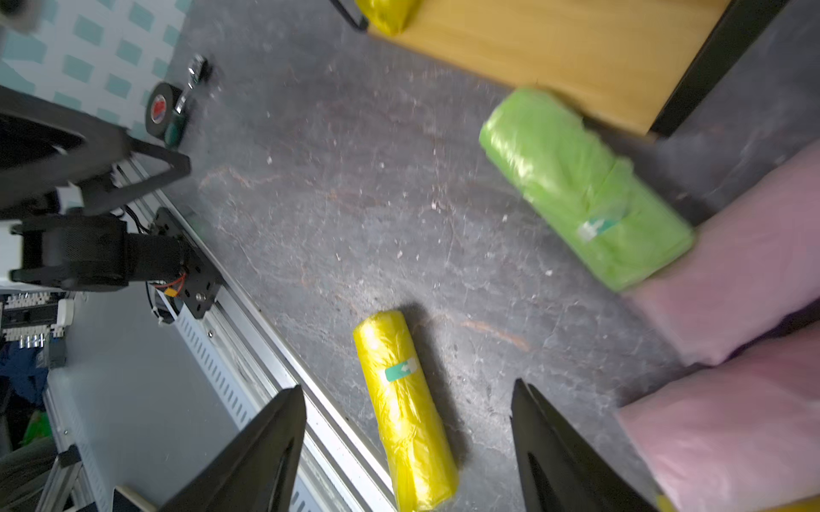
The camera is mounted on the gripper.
[request] tool tip to the yellow roll at (x=411, y=429), distance please
A. 10.2 cm
B. 15.0 cm
[reply] B. 15.0 cm
[request] What's the camera's distance to the pink roll at (x=684, y=295)?
A. 15.7 cm
B. 24.2 cm
C. 10.2 cm
[reply] A. 15.7 cm
[request] Are the gripper fingertips closer than 40 cm to the lime green plastic roll at (x=622, y=230)?
A. Yes
B. No
[reply] A. Yes
[request] Estimate how far the pink roll at (x=684, y=295) sits to the left or right of the gripper tips.
A. left: 15.3 cm
B. right: 15.3 cm
[reply] B. right: 15.3 cm
